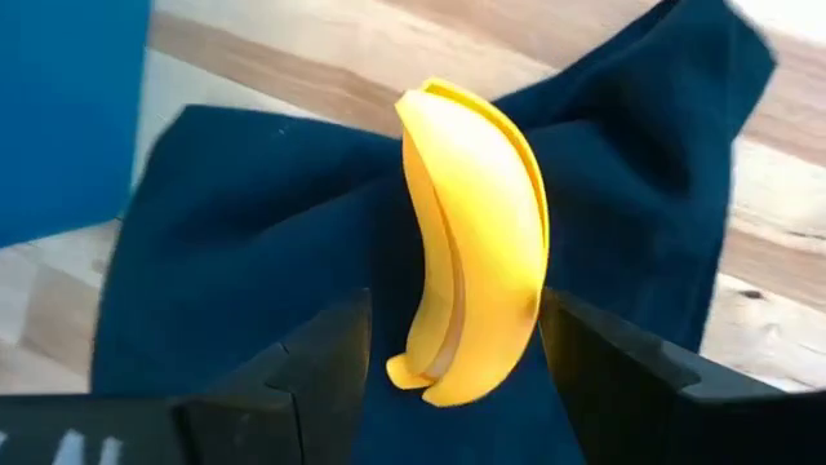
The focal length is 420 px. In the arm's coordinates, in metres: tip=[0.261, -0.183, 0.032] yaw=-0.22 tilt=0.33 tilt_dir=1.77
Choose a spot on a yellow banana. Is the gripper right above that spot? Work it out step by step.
Yellow banana: at (471, 169)
Going straight down, the gripper lands at: (462, 302)
Gap right in the picture ≈ 0.003 m
Gap up in the picture ≈ 0.034 m
Picture right, in the arm's axes = (cos(yaw), sin(yaw)) = (cos(-0.22), sin(-0.22)) = (0.976, -0.218)
Picture up, in the arm's axes = (-sin(yaw), cos(yaw)) = (0.218, 0.976)
Move = gap right * picture right + gap up * picture up = 0.003 * (0.976, -0.218) + 0.034 * (0.218, 0.976) = (0.010, 0.033) m
Goal = tip + move = (0.261, -0.183) + (0.010, 0.033) = (0.271, -0.150) m
Distance to move = sqrt(0.010^2 + 0.033^2) = 0.034 m
Lined up (within 0.02 m)? 0.034 >= 0.02, so no
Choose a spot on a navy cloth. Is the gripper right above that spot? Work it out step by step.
Navy cloth: at (271, 221)
Going straight down, the gripper lands at: (462, 302)
Gap right in the picture ≈ -0.066 m
Gap up in the picture ≈ 0.020 m
Picture right, in the arm's axes = (cos(yaw), sin(yaw)) = (cos(-0.22), sin(-0.22)) = (0.976, -0.218)
Picture up, in the arm's axes = (-sin(yaw), cos(yaw)) = (0.218, 0.976)
Move = gap right * picture right + gap up * picture up = -0.066 * (0.976, -0.218) + 0.020 * (0.218, 0.976) = (-0.060, 0.034) m
Goal = tip + move = (0.261, -0.183) + (-0.060, 0.034) = (0.201, -0.149) m
Distance to move = sqrt((-0.060)^2 + 0.034^2) = 0.069 m
Lined up (within 0.02 m)? 0.069 >= 0.02, so no
